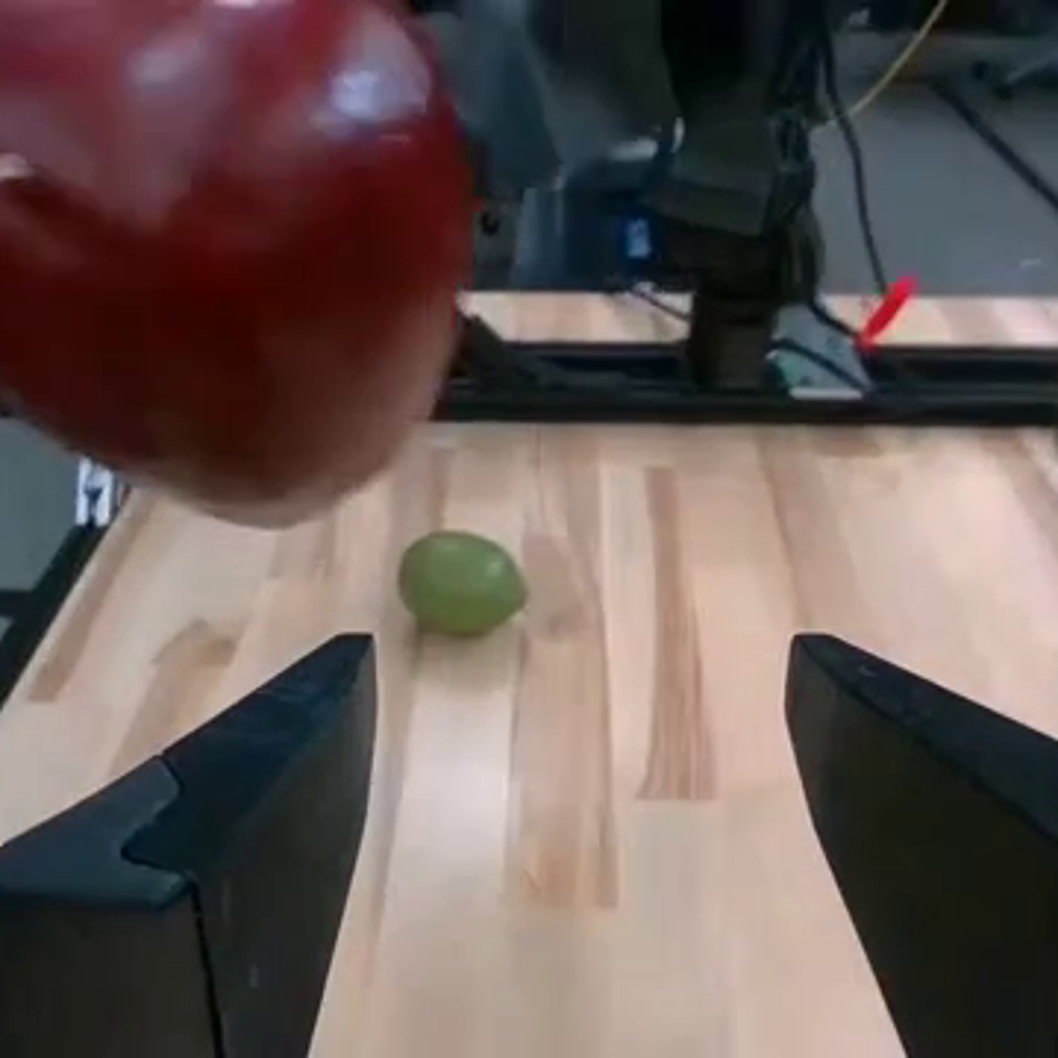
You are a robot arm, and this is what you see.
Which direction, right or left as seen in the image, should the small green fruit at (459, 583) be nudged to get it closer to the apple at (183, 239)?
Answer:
Left
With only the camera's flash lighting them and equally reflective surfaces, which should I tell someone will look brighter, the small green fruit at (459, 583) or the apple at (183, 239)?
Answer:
The apple
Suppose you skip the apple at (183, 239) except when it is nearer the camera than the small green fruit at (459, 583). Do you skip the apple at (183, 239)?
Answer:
No
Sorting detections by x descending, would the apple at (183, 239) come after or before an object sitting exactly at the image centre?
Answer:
After
